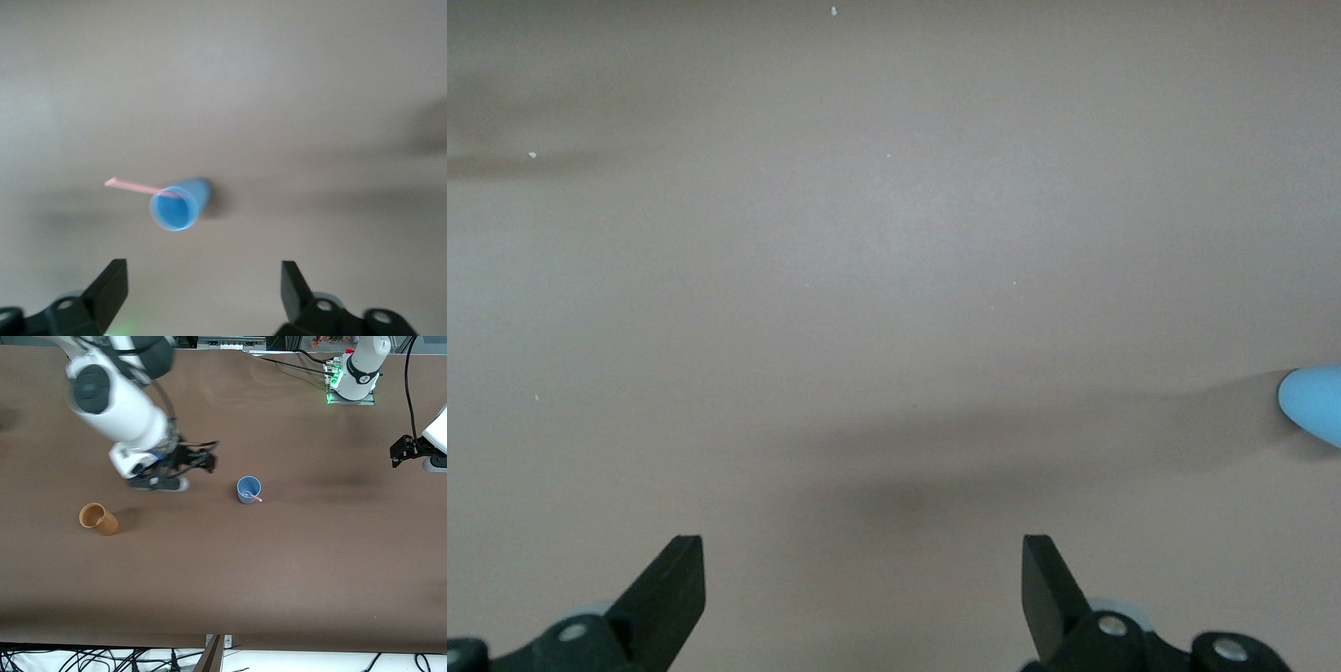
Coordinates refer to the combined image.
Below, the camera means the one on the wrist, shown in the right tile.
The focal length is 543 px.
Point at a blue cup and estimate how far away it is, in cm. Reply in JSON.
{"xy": [1313, 406], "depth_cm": 46.5}
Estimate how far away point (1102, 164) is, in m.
0.506
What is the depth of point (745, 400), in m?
0.550
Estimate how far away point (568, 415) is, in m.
0.564
